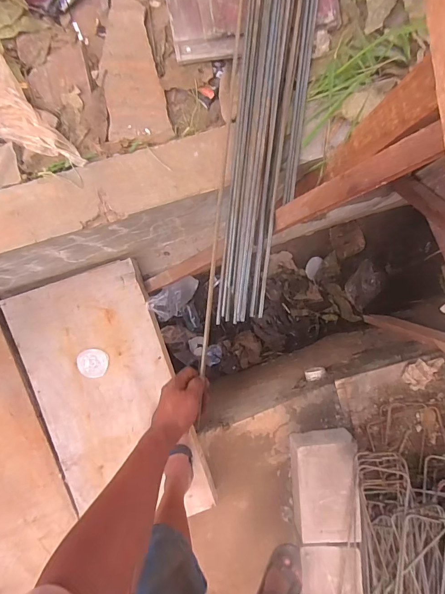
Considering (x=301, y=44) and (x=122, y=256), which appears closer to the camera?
(x=301, y=44)

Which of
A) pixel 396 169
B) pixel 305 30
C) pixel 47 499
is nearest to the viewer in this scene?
pixel 396 169

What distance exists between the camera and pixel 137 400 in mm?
1102

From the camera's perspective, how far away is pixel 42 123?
65.6 cm

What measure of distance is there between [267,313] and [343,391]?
52.6cm

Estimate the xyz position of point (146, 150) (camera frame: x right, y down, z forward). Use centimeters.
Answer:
(-14.0, -27.3, 66.1)

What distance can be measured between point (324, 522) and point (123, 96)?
1.272 meters

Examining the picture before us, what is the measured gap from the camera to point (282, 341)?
167.3cm

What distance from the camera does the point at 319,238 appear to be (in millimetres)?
1631

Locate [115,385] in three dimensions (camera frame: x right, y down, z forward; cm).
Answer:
(-33.2, 27.4, 110.6)

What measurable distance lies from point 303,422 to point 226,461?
29.1cm

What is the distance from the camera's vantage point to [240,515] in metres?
1.176

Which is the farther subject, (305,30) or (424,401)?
(424,401)

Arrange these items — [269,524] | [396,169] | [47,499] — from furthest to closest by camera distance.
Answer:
1. [269,524]
2. [47,499]
3. [396,169]

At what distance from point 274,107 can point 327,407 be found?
3.130ft

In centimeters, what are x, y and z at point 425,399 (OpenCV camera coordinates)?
(67.6, 34.0, 118.9)

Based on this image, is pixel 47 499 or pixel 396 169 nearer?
pixel 396 169

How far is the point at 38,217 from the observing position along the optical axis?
660 mm

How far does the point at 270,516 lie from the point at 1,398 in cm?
94.3

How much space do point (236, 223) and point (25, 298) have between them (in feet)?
2.352

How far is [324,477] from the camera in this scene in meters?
1.120

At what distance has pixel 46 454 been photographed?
1.097 meters

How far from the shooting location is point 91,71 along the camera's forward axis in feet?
2.227
